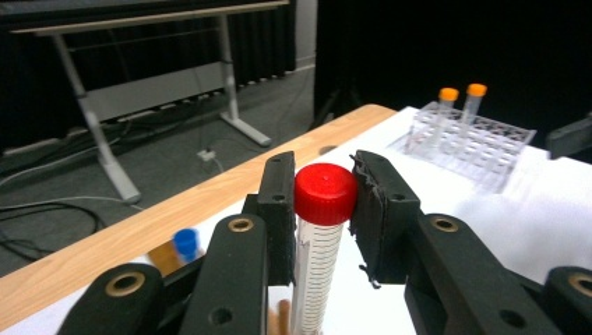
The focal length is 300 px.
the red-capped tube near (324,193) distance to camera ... 8.9 centimetres
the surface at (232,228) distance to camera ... 6.8 centimetres
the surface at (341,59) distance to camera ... 149.6 centimetres
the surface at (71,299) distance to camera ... 29.9 centimetres
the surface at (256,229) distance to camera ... 6.8 centimetres
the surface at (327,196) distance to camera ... 8.9 centimetres
